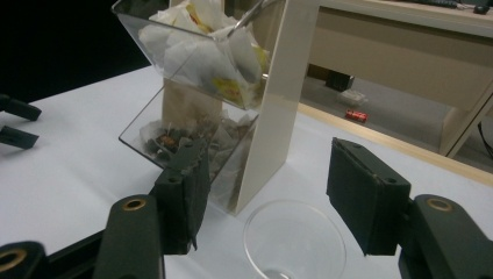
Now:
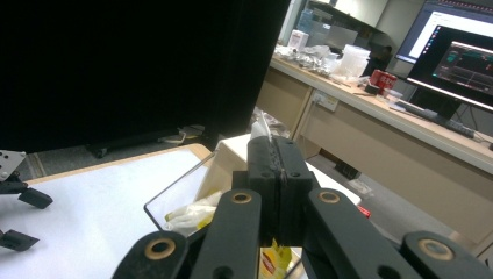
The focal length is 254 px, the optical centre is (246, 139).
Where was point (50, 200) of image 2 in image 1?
[38, 110]
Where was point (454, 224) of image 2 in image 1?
[446, 99]
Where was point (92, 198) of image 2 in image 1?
[81, 107]
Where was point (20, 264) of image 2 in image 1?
[29, 157]
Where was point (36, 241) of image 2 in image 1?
[37, 137]
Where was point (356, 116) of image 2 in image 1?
[335, 18]
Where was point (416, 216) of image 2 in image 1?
[411, 110]
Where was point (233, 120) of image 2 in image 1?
hidden
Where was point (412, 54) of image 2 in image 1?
out of view
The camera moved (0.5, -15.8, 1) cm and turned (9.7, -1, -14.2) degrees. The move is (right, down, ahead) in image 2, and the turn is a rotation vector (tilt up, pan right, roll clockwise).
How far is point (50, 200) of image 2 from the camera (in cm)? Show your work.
Match in image 1: (38, 110)
Lens distortion: small
Without the rotation = (38, 110) rotated by (-9.7, 1, 14.2) degrees = (57, 105)
Parallax in y = 105 - 200 = -95 px
Pixels from centre = 105 - 139 = -34 px
Depth = (focal length · move down - pixels from centre · move ahead) / parallax = (254 · (-15.8) - (-34) · 1) / (-95) = (-4013.2 - (-34)) / (-95) = -3979.2 / (-95) = 41.9 cm
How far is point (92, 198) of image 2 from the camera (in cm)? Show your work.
Match in image 1: (81, 107)
Lens distortion: small
Without the rotation = (81, 107) rotated by (-9.7, 1, 14.2) degrees = (98, 112)
Parallax in y = 112 - 198 = -86 px
Pixels from centre = 112 - 139 = -27 px
Depth = (focal length · move down - pixels from centre · move ahead) / parallax = (254 · (-15.8) - (-27) · 1) / (-86) = (-4013.2 - (-27)) / (-86) = -3986.2 / (-86) = 46.4 cm
